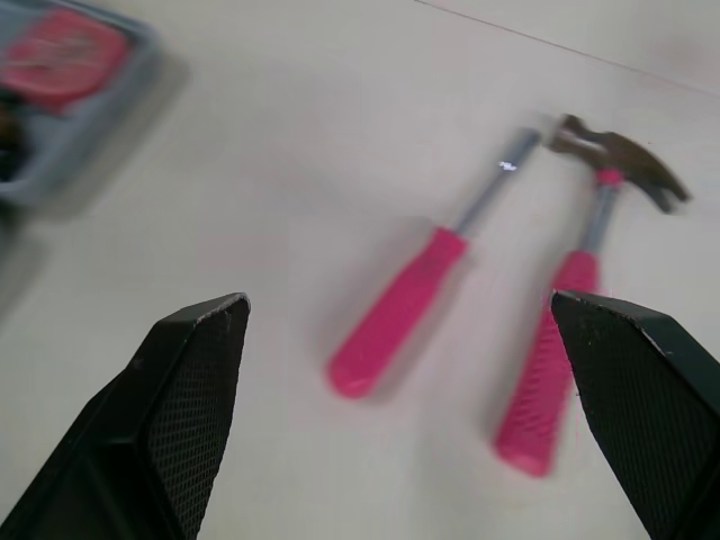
What's the straight distance from the spot at pixel (383,273) over to the spot at pixel (564,174)? (in cm) Spell it out.
Eleven centimetres
What's the straight distance from the spot at pixel (37,115) over to the spot at pixel (511,449)? (in cm) Spell it out.
Twenty-six centimetres
What's the straight distance from the spot at pixel (578,282) over to the spot at pixel (444,231)? (in cm) Spell it out.
Six centimetres
